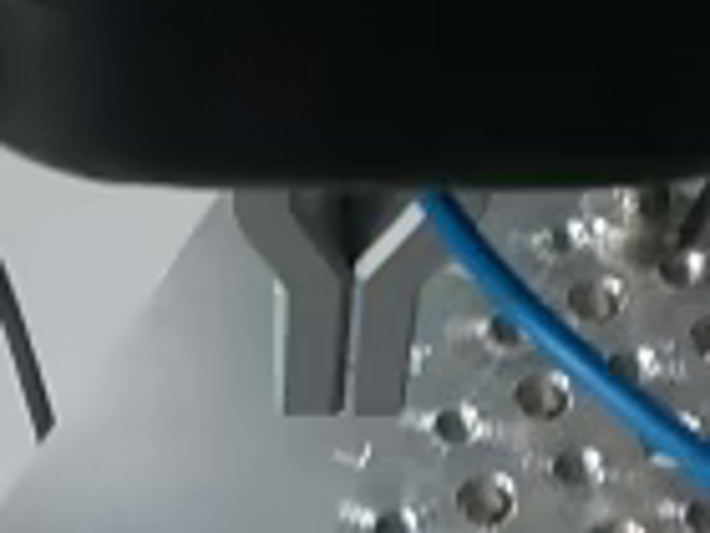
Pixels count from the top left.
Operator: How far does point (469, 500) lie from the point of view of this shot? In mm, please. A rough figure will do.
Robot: It's roughly 231 millimetres from the lens.
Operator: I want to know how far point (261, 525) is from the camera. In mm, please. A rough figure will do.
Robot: The depth is 234 millimetres.
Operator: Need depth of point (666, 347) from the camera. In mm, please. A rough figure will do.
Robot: 241 millimetres, roughly.
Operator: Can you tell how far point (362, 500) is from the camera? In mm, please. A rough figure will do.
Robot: Around 234 millimetres.
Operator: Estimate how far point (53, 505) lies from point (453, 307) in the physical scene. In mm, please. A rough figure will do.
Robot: Around 72 millimetres, point to point.
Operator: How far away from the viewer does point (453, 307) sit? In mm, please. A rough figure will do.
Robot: The camera is 254 millimetres from point (453, 307).
